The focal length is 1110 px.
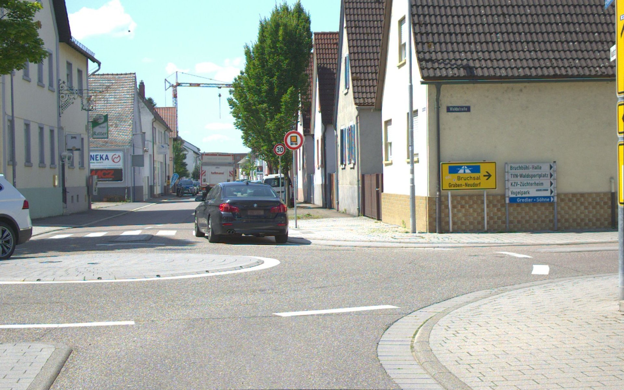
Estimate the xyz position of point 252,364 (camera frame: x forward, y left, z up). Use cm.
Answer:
(907, 47, -140)

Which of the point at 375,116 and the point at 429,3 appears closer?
the point at 429,3

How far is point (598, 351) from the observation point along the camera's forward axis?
9188 millimetres

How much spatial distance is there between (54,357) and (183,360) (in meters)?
1.07

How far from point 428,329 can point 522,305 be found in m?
1.91

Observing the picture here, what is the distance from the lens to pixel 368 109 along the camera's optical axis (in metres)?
41.1

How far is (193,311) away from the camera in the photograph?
1221cm

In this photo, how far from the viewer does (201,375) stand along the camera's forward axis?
8.46 m

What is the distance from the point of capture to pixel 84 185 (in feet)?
178

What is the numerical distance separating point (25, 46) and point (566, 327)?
67.6 ft

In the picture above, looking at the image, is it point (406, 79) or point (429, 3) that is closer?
point (429, 3)

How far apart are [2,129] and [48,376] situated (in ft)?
109

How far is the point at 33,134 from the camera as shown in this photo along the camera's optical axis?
43.1m

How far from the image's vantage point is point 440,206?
27.6 m

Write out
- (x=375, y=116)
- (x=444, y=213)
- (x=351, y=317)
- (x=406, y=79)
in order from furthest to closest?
(x=375, y=116)
(x=406, y=79)
(x=444, y=213)
(x=351, y=317)

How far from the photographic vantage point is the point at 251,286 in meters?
14.9

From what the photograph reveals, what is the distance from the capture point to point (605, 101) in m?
27.9

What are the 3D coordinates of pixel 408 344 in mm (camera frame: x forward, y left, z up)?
(10146, -900, -1385)

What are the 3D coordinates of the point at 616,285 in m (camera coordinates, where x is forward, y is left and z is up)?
(14.25, -3.93, -1.20)

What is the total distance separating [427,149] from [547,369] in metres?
20.7

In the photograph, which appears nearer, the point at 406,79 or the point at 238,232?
the point at 238,232

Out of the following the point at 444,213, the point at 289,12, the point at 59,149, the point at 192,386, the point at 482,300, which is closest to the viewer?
the point at 192,386

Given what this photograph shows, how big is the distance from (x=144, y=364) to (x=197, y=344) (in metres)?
1.05
